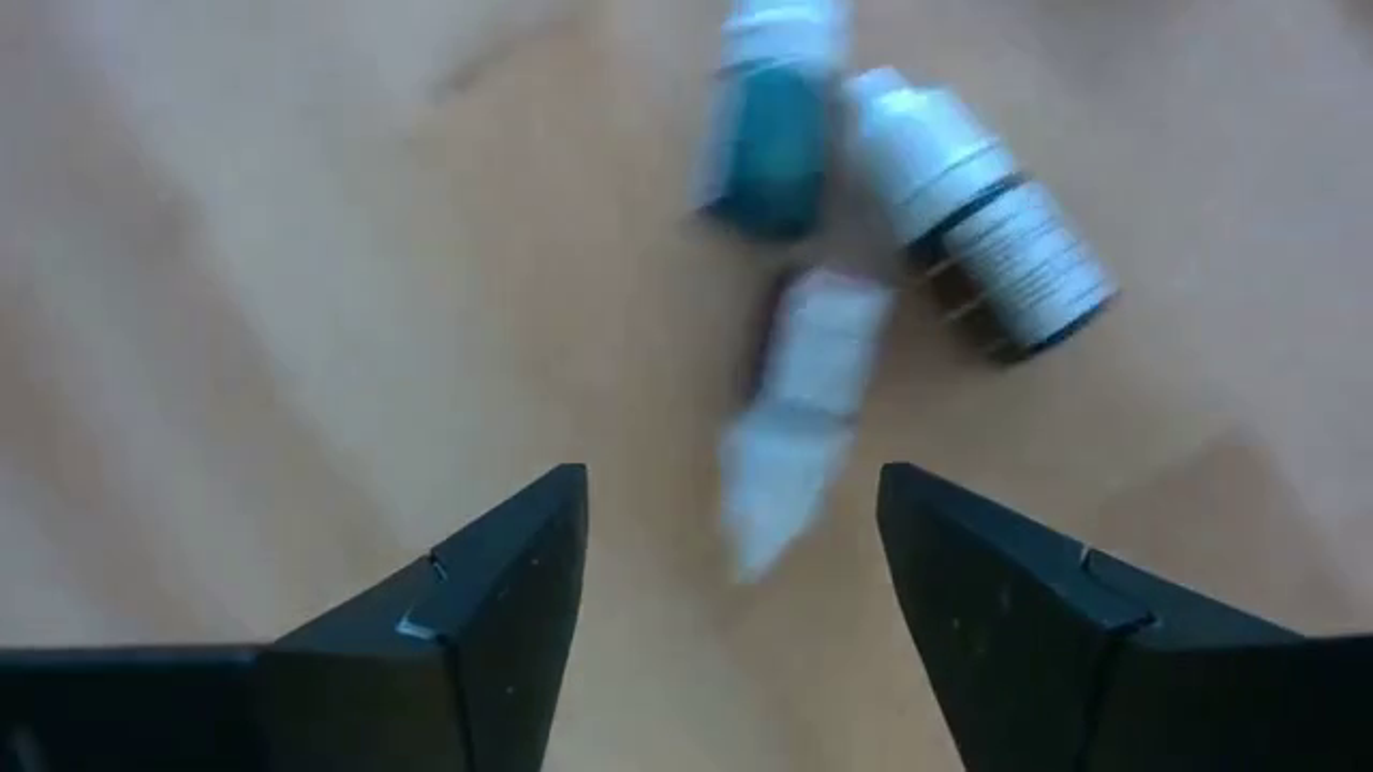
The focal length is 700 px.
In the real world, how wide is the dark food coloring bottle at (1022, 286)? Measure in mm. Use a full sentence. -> Side to side, the width of the dark food coloring bottle at (1022, 286) is about 19 millimetres.
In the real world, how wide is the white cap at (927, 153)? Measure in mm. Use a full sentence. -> Side to side, the width of the white cap at (927, 153) is about 18 millimetres.
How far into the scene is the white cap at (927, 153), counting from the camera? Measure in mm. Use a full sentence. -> From the lens, the white cap at (927, 153) is about 101 millimetres away.
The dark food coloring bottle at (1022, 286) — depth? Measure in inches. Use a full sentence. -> The z-distance from the camera to the dark food coloring bottle at (1022, 286) is 3.9 inches.
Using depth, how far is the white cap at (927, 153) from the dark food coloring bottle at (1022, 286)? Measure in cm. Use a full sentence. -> The dark food coloring bottle at (1022, 286) lies at a distance from the white cap at (927, 153) of about 2.3 centimetres.
